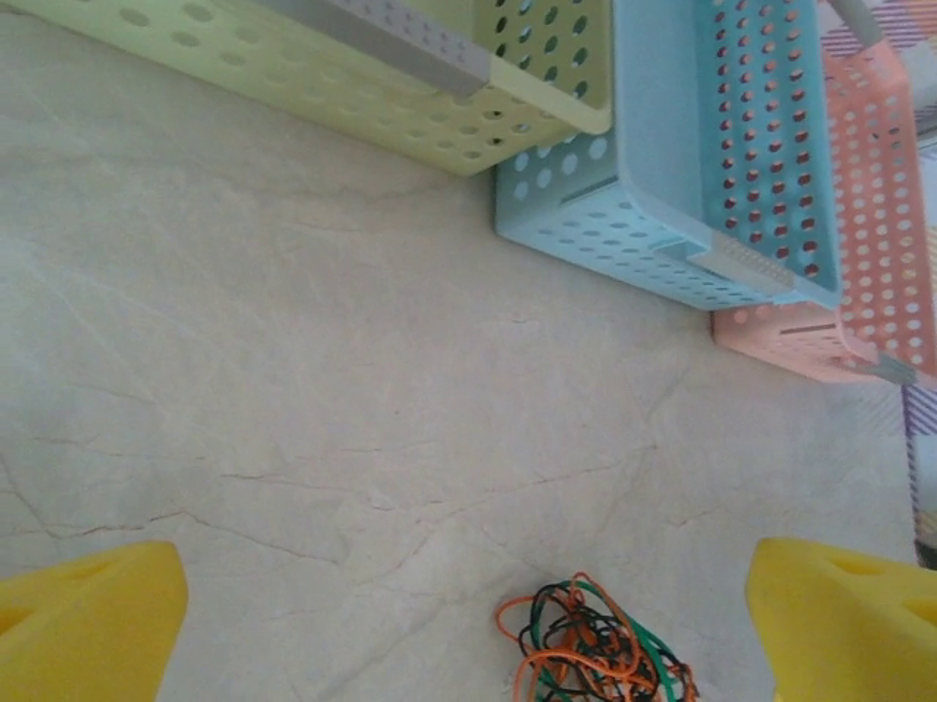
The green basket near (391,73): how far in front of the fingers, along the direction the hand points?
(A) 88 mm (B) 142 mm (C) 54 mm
B

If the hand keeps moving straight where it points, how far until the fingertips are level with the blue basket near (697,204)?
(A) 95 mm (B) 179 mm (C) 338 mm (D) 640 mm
C

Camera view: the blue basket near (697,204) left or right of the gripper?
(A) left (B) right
B

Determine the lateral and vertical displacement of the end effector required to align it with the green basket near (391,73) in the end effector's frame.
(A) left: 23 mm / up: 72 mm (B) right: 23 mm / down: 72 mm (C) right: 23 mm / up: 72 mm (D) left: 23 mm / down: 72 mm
A

